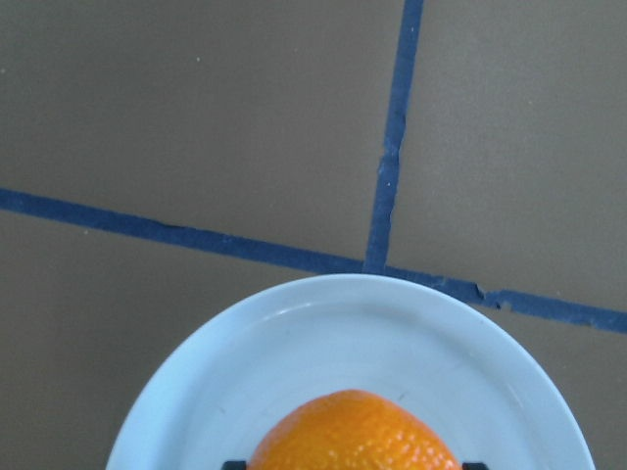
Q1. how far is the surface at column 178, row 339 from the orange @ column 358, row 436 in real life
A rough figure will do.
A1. About 9 centimetres.

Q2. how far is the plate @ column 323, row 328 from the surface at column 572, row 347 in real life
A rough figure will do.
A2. About 11 centimetres.

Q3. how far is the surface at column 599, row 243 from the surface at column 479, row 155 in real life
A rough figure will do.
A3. About 7 centimetres.

